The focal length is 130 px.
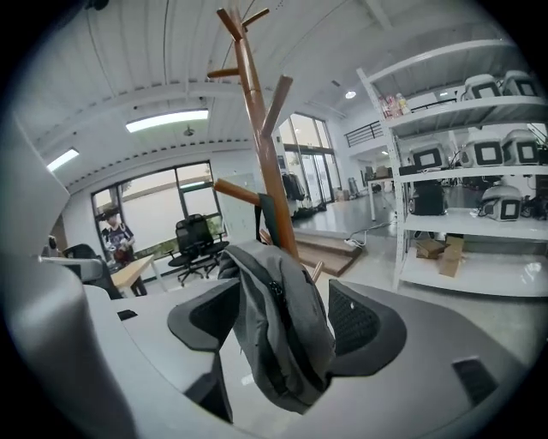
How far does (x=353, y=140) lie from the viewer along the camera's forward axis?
219.38 inches

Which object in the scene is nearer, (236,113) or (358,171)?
(236,113)

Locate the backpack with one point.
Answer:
[278,335]

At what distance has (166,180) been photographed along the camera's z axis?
2.614 m

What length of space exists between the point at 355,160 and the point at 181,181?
7.806m

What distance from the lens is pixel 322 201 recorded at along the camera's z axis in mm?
5422

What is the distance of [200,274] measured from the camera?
2.077 metres

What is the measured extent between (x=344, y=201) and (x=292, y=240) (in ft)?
18.714

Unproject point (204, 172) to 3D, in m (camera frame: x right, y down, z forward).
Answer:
(-2.016, -1.232, 3.104)

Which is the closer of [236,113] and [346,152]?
[236,113]

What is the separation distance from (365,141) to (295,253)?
24.600ft

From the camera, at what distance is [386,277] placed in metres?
1.091

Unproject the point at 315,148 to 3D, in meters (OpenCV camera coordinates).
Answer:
(1.625, -3.082, 5.210)

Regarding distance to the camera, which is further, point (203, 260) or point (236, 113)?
point (203, 260)

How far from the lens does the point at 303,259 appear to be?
1895 mm

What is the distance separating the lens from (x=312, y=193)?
202.42 inches

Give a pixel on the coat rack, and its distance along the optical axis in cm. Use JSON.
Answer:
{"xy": [261, 147], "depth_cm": 18.8}

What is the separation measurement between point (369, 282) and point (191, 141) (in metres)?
4.159

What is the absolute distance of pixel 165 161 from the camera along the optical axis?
244.6cm
